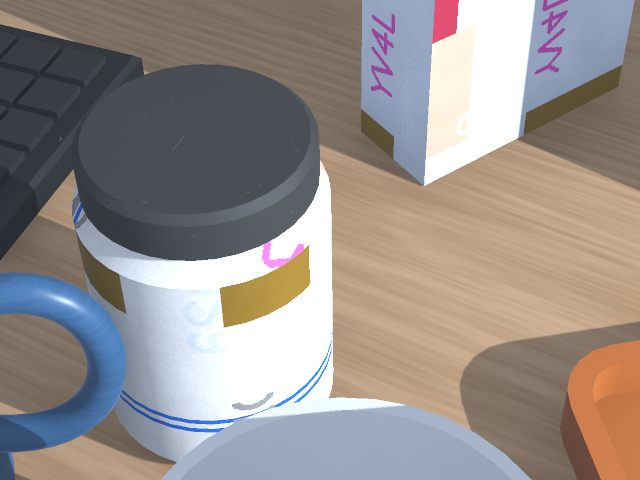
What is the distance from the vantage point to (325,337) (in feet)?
1.110

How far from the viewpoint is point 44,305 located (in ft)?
0.966

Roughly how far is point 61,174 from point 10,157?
1.9 centimetres

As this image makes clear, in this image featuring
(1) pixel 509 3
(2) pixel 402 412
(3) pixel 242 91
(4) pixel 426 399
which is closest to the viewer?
(2) pixel 402 412

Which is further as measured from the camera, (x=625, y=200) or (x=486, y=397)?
(x=625, y=200)

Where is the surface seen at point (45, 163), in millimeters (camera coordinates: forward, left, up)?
(422, 92, 26)

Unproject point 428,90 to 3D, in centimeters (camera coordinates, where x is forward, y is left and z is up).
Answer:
(40.2, -3.5, 4.8)

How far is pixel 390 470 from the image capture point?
253 mm

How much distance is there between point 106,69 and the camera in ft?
1.505

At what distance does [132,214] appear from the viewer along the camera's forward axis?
0.285 m

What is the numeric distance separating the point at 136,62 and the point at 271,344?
184 millimetres

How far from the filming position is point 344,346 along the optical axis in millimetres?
381

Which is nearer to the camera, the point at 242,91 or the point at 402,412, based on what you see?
the point at 402,412

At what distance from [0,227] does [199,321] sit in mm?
127

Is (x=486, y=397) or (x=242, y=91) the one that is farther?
(x=486, y=397)

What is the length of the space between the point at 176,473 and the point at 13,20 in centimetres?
31.7

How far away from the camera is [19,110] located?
1.436 feet

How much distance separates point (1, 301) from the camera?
292 mm

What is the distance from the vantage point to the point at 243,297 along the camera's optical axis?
0.979ft

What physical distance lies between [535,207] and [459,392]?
8.5 centimetres

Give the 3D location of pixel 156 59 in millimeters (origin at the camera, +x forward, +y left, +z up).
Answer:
(486, 63, 70)

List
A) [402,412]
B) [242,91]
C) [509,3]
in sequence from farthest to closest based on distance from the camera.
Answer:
[509,3] > [242,91] > [402,412]

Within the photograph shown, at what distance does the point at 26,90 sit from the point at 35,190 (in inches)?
2.02
